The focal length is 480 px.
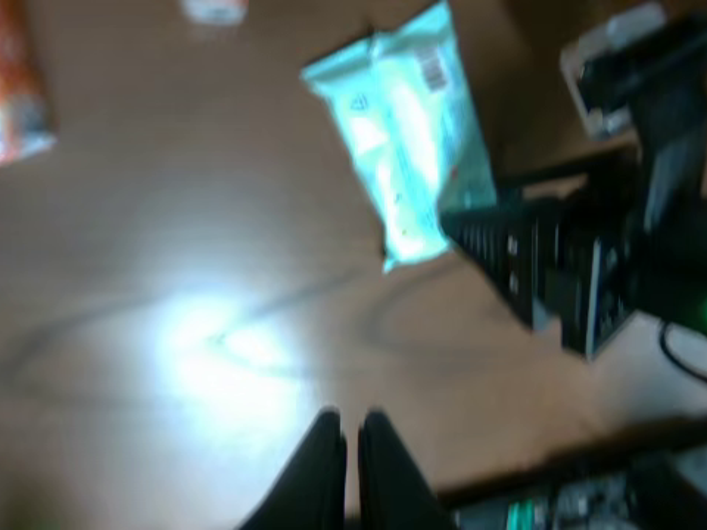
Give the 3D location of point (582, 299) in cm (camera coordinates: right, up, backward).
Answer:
(9.3, -1.4, -19.5)

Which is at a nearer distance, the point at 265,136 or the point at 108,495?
the point at 265,136

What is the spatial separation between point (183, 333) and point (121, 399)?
0.180ft

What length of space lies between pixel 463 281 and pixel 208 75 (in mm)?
202

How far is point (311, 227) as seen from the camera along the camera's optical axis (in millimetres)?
280

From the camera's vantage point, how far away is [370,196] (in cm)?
28.4

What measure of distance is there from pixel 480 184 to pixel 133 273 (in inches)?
7.96

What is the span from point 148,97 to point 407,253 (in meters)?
0.167

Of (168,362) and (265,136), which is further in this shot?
(168,362)

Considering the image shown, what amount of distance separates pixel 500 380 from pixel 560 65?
0.736ft

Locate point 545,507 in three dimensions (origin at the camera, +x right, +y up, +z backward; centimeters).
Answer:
(16.3, -20.5, -40.5)

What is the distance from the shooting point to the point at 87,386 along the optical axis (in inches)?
10.65

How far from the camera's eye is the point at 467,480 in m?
0.394

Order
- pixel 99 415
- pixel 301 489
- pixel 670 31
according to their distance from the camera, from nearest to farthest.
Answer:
pixel 301 489, pixel 670 31, pixel 99 415

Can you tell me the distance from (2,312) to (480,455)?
346mm

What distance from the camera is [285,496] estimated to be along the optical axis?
0.200 feet

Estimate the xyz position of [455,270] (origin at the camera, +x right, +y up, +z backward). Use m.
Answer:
(0.068, -0.003, -0.322)

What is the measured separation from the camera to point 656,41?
0.173 meters

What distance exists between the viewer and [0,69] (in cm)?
17.9

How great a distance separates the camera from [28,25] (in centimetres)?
20.8

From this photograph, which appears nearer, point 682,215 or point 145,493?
point 682,215

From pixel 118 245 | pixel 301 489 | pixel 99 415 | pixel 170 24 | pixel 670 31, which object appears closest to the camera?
pixel 301 489

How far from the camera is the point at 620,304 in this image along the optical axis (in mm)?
206
